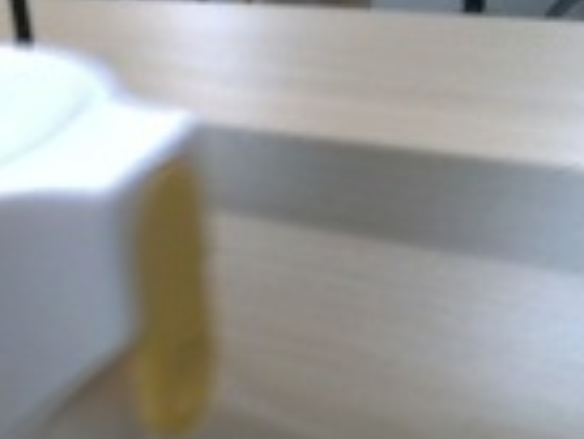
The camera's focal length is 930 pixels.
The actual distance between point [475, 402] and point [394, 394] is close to 2.2 cm.
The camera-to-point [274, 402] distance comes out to 27.6 cm.
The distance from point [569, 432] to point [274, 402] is 7.7 cm.
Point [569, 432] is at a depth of 26.4 cm.
